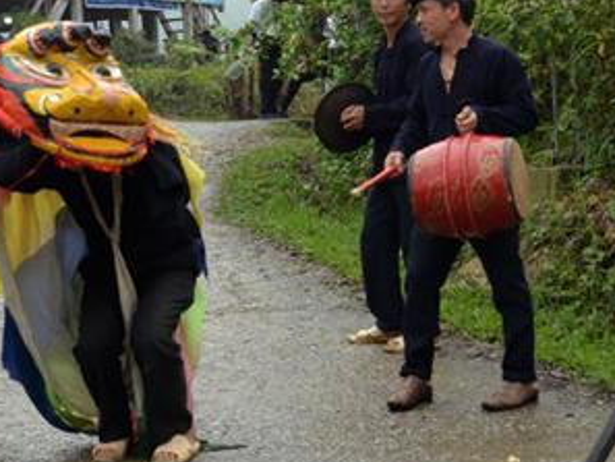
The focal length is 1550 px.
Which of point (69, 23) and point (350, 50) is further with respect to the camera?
point (350, 50)

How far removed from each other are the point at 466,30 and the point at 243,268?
473 centimetres

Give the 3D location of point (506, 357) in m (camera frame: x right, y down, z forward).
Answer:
(0.85, 0.54, 6.64)

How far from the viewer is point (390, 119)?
7.74 metres

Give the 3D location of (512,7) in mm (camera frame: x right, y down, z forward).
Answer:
(1264, -1379, 9572)

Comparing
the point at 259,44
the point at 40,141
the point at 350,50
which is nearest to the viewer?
the point at 40,141

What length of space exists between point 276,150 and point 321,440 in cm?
1165

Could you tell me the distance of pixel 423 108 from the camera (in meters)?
6.97

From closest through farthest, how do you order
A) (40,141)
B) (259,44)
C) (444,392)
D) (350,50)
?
(40,141)
(444,392)
(350,50)
(259,44)

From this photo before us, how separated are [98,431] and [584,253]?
3.51 m

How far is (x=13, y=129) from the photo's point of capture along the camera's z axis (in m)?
5.44

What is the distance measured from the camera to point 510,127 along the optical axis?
258 inches

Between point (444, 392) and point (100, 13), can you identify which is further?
point (100, 13)

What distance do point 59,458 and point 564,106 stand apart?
4.95 meters

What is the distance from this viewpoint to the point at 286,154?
16903mm

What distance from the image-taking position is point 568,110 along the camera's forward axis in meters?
9.60

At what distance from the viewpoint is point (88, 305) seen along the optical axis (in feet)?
19.3

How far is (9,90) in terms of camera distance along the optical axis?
217 inches

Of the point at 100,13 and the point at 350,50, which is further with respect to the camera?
the point at 100,13

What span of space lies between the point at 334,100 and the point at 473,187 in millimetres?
1861

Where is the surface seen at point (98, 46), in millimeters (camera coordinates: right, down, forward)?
(-765, -674, 5687)

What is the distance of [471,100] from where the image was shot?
664 centimetres

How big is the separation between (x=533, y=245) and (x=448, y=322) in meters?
0.85
